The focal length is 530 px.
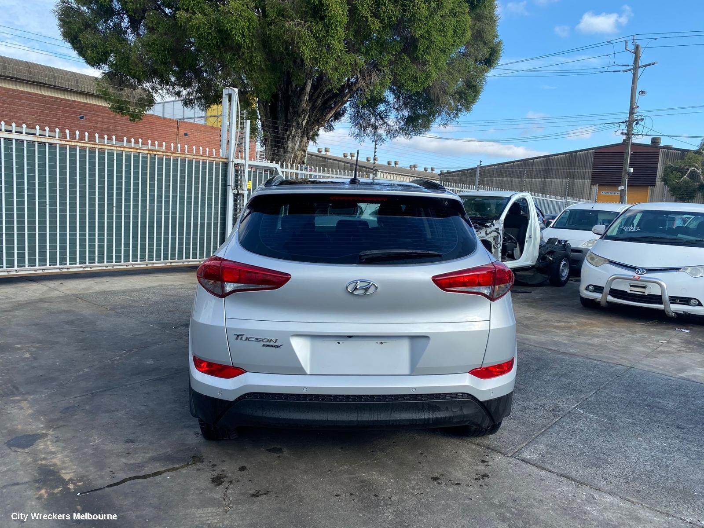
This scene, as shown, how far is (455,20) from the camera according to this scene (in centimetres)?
1466

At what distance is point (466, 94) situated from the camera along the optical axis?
63.2 ft

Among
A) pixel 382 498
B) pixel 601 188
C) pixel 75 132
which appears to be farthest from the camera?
pixel 601 188

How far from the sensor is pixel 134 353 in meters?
5.09

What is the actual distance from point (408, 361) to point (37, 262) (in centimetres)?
721

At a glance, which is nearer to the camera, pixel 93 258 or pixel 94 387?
pixel 94 387

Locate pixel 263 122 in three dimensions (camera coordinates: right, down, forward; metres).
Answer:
(-2.84, -4.52, 17.14)

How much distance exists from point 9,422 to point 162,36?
12.0 meters

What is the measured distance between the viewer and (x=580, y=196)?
41844 millimetres

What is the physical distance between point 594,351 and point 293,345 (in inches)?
164

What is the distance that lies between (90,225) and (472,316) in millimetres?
7408

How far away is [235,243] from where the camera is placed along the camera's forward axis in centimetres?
302

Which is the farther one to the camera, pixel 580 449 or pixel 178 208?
pixel 178 208

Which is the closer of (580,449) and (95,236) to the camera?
(580,449)

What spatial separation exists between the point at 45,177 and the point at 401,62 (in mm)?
9668

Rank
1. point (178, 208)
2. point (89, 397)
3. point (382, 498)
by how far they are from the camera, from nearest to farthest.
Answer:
1. point (382, 498)
2. point (89, 397)
3. point (178, 208)

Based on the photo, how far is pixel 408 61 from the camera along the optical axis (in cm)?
1435

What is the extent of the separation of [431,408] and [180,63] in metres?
13.6

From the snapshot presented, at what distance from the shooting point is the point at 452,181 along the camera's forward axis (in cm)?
4019

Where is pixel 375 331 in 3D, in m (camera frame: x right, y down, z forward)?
(0.12, 0.35, 2.74)

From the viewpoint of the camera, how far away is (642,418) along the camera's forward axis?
3.95 m

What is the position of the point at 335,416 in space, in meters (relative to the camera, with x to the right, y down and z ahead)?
(-0.09, 0.78, 2.75)

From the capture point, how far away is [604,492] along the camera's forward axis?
2.93m
